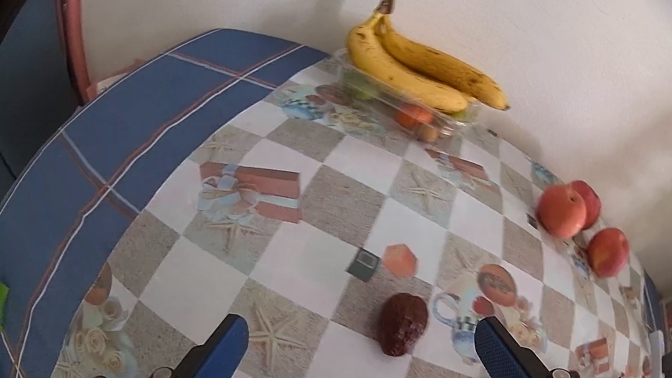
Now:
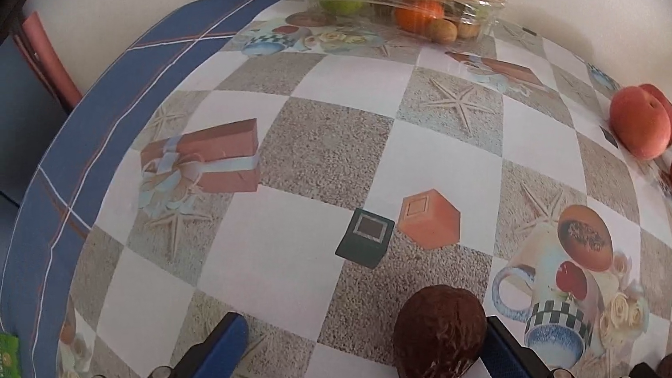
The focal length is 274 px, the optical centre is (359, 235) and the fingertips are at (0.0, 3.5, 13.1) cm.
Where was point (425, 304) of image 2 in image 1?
[397, 300]
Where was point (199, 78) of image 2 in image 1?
[249, 121]
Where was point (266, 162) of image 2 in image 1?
[305, 206]
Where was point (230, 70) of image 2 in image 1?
[275, 124]
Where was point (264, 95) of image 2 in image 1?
[304, 157]
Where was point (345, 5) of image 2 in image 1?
[364, 95]
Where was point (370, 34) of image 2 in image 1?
[375, 123]
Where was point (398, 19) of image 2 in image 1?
[398, 116]
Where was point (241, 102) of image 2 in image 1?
[287, 156]
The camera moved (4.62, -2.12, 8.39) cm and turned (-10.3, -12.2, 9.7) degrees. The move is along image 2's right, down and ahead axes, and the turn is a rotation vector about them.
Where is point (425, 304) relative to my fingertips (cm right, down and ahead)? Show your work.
In image 1: (397, 300)
Lens distortion: small
Without the rotation = (397, 300) rotated by (10.3, 12.2, -9.7) degrees = (464, 239)
Disparity in y = 239 - 304 = -65 px
Pixels from centre = 239 - 235 = 4 px
Depth = (focal length * move down - pixels from centre * move ahead) / disparity = (274 * (-2.12) - 4 * 8.39) / (-65) = (-580.88 - 33.56) / (-65) = -614.44 / (-65) = 9.5 cm
Right of the camera: about 2.4 cm
Down from the camera: about 2.5 cm
From the fingertips = (right, down, depth) - fingertips = (2.4, 2.5, 9.5) - (0.0, 3.5, 13.1) = (2.4, -1.0, -3.6) cm
Between the fingers? no
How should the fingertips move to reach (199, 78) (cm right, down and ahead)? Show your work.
In image 1: (249, 121)
Lens distortion: too large to triangulate
Depth: about 16.9 cm
Right of the camera: about -13.1 cm
Down from the camera: about -12.9 cm
From the fingertips = (right, down, depth) - fingertips = (-13.1, -12.9, 16.9) - (0.0, 3.5, 13.1) = (-13.1, -16.4, 3.8) cm
Between the fingers? no
